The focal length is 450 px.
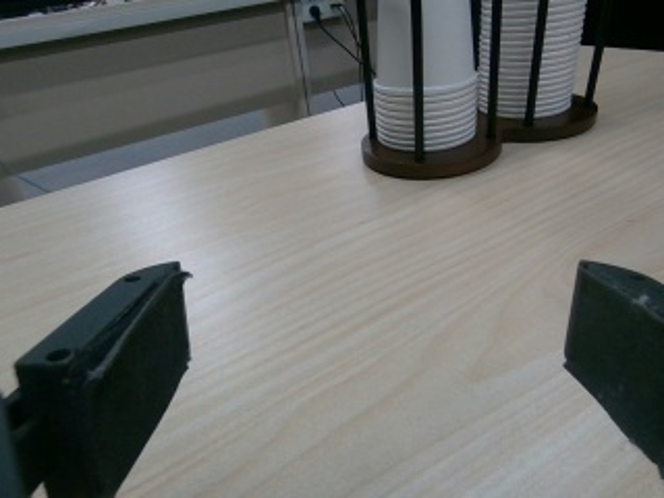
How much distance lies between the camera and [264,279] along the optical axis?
237 millimetres

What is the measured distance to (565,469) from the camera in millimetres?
134

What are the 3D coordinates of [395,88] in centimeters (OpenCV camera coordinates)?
(4.4, -11.0, 30.8)

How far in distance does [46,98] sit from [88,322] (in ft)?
5.060

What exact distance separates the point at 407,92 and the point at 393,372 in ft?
0.656

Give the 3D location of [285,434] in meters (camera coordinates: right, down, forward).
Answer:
(-0.016, 0.065, 0.158)

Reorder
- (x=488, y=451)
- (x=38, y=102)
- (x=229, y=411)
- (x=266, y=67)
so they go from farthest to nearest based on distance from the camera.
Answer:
(x=266, y=67) → (x=38, y=102) → (x=229, y=411) → (x=488, y=451)

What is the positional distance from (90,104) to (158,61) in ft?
0.808

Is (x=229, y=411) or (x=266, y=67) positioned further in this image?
(x=266, y=67)

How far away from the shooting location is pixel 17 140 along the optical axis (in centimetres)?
133.2

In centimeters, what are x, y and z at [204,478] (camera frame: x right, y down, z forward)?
(-4.2, 7.5, 14.8)

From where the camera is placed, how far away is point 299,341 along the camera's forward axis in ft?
0.640

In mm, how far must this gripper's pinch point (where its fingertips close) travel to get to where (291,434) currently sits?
77

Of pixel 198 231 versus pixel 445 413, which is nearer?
pixel 445 413

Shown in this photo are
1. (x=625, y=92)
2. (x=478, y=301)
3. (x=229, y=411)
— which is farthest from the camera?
(x=625, y=92)

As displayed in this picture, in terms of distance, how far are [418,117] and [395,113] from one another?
0.028 meters

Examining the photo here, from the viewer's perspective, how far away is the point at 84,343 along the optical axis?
0.214 feet

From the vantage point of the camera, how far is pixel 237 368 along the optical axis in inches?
7.35

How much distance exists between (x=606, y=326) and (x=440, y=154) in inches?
9.75

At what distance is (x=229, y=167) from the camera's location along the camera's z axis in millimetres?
375

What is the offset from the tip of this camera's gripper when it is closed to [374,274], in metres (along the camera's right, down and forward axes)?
(0.009, 0.006, 0.114)

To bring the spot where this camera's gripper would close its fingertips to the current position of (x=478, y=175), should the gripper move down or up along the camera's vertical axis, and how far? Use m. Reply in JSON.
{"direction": "up", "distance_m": 0.058}

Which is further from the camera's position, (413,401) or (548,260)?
(548,260)

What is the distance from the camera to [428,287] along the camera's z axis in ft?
0.702

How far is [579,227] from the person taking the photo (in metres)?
0.240

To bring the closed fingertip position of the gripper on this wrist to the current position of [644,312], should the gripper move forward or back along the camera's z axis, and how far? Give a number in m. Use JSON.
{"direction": "back", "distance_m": 0.041}

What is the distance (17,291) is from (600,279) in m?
0.288
